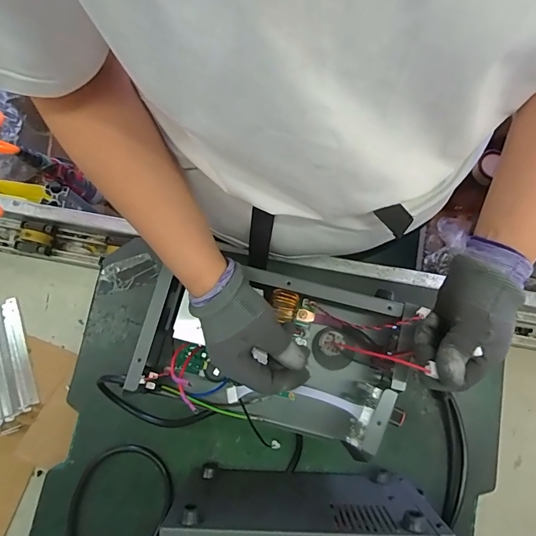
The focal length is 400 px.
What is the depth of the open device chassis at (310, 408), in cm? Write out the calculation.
Edges: (147, 310), (406, 390)
Actual span ≈ 31.9 cm
Apparent span = √((406 - 147)² + (390 - 310)²) = 271 px
Distance from the camera = focal length × actual span / apparent span = 400 × 31.9 / 271 = 47.1 cm
